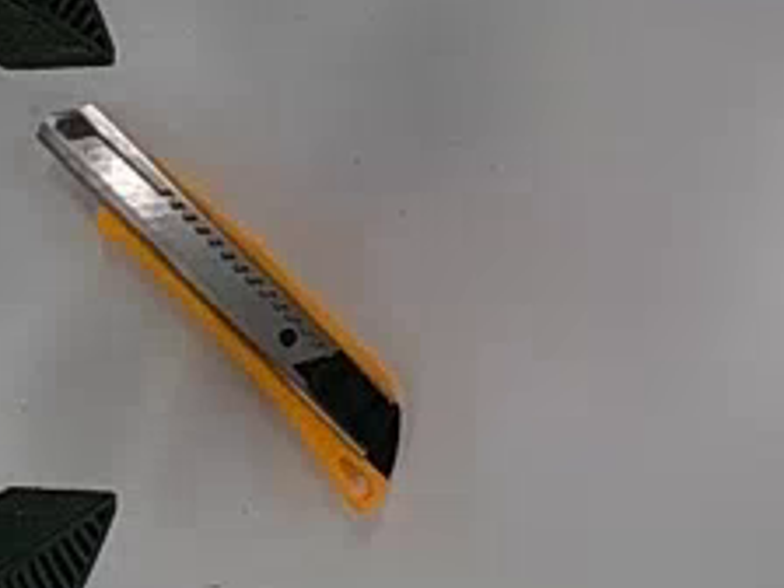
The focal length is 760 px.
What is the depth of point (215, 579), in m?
0.230
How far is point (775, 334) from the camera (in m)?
0.283
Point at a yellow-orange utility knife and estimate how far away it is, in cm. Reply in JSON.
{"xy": [330, 386], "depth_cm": 22.9}
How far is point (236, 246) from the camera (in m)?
0.236
